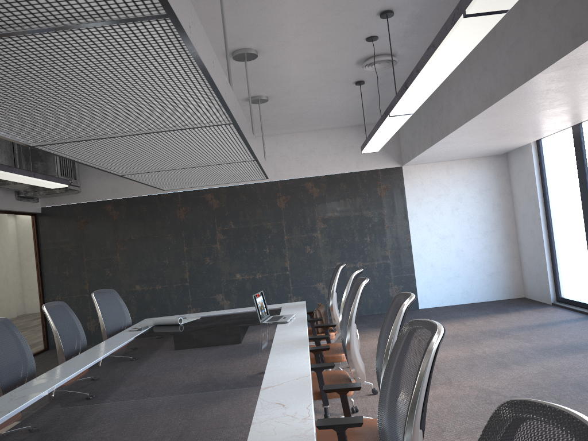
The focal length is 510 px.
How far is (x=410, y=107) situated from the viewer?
13.5ft

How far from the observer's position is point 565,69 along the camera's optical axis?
3.82 meters

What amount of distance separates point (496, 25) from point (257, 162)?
2.51 meters

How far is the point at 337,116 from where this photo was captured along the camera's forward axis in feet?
26.9

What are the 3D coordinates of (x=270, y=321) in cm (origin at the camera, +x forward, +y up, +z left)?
(463, -92, 21)

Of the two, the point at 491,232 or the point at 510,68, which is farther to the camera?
the point at 491,232

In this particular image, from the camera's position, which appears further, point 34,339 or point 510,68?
point 34,339

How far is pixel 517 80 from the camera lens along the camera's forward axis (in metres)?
4.22

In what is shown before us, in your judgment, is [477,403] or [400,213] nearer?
[477,403]

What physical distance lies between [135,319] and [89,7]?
811cm

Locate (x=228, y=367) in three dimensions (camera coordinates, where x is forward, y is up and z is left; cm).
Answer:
(322, -93, 41)

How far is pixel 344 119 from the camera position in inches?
331

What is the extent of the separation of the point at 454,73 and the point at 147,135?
12.4ft

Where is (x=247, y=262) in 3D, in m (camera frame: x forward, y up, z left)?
(9.04, -0.74, 0.82)

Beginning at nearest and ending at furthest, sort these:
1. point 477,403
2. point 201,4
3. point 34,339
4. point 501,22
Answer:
point 201,4 < point 477,403 < point 501,22 < point 34,339

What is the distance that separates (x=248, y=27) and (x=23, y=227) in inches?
248

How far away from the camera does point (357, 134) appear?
9.08 meters

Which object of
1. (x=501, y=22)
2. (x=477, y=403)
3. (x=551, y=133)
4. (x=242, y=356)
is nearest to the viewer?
(x=242, y=356)

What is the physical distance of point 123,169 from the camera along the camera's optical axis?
4.73 m

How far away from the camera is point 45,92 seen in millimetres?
2356

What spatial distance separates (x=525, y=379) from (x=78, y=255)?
747cm

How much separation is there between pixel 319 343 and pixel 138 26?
321 cm

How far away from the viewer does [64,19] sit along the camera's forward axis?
167cm
